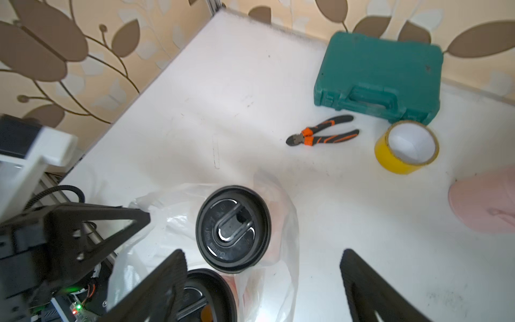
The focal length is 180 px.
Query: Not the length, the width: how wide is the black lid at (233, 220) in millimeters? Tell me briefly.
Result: Approximately 87 mm.
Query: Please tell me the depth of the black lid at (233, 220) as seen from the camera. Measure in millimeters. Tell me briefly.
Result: Its depth is about 206 mm.
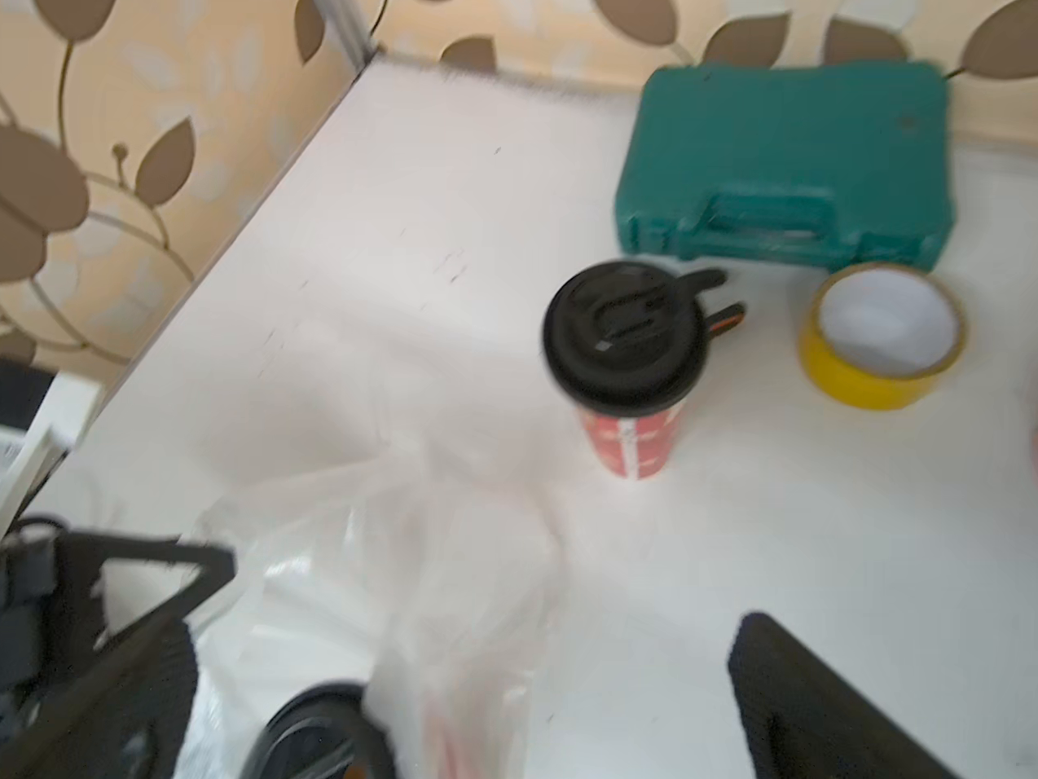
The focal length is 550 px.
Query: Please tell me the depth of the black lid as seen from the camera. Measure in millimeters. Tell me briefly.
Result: Its depth is about 287 mm.
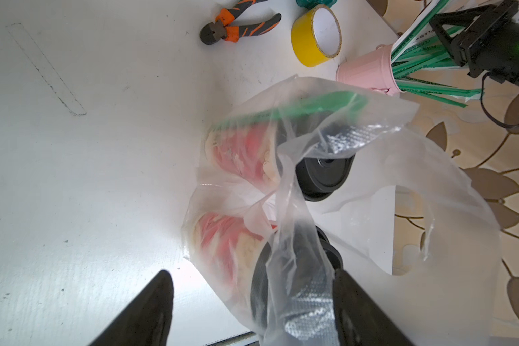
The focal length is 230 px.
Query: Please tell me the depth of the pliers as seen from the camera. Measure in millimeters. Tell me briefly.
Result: Its depth is about 313 mm.
